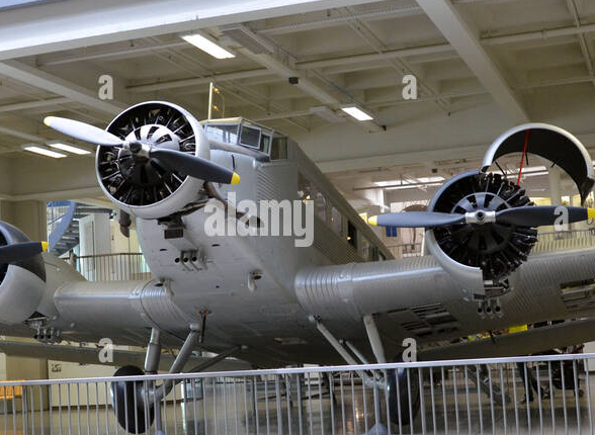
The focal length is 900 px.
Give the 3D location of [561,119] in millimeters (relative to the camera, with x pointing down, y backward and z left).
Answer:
(-2149, -20316, -5831)

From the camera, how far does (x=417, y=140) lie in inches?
840

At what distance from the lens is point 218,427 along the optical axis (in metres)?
15.2

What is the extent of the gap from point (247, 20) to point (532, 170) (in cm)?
1567

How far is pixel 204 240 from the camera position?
12.1 meters

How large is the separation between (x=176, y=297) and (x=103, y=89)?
6.27 m

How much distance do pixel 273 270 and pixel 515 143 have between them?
3.77 metres

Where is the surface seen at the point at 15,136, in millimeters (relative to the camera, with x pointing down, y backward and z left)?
(-1951, -21370, 6771)

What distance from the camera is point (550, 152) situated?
41.9 feet

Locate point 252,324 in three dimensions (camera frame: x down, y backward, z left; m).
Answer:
(1.67, -13.90, 0.71)

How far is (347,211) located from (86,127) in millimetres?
5296

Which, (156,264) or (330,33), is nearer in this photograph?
(156,264)

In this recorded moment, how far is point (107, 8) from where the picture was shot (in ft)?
45.2

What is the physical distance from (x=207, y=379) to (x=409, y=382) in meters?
2.49

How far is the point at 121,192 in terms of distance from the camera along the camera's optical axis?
1188 cm

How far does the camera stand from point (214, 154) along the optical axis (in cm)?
1246

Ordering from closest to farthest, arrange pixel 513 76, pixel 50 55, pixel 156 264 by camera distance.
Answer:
pixel 156 264, pixel 50 55, pixel 513 76

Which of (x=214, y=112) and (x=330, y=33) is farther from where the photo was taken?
(x=330, y=33)

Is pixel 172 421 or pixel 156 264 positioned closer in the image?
pixel 156 264

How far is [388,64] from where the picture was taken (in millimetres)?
17788

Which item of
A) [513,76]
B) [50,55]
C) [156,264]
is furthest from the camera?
[513,76]

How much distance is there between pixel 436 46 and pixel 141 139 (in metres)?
7.17

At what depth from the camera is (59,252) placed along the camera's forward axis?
29245mm
